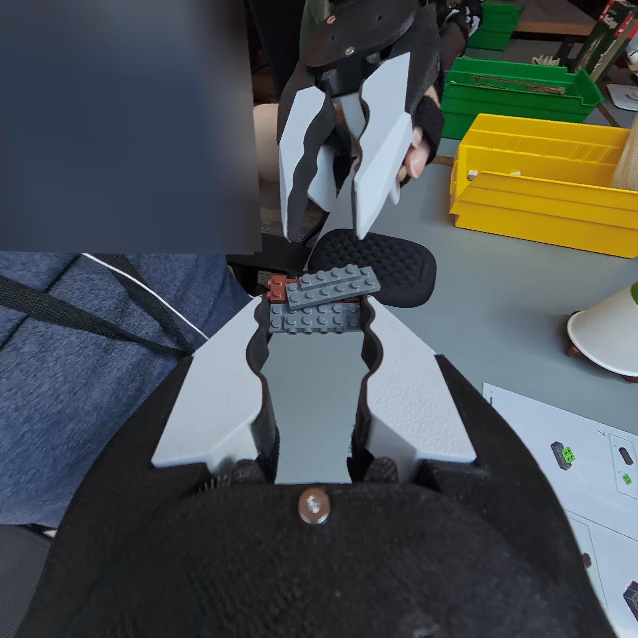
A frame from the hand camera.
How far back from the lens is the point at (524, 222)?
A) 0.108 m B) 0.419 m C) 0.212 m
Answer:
B
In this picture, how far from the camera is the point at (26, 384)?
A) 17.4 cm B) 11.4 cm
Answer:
A
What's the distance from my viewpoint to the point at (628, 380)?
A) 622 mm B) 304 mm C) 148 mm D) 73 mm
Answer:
B
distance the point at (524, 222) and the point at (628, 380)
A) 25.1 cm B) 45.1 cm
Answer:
A
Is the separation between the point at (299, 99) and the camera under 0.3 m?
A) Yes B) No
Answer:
A
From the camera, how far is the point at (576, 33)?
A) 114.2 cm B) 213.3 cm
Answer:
A
